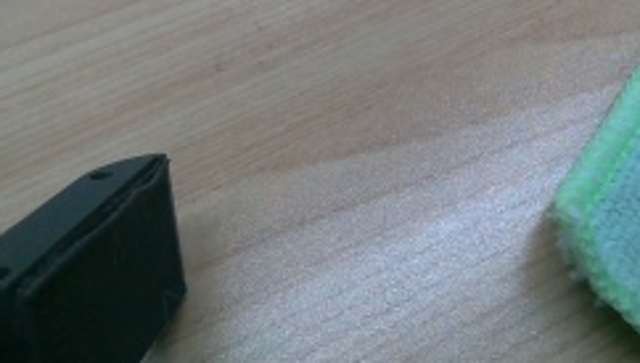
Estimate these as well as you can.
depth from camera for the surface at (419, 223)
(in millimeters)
about 101 mm
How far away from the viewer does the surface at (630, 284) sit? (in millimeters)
about 83 mm
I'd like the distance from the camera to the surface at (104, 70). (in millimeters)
about 122 mm
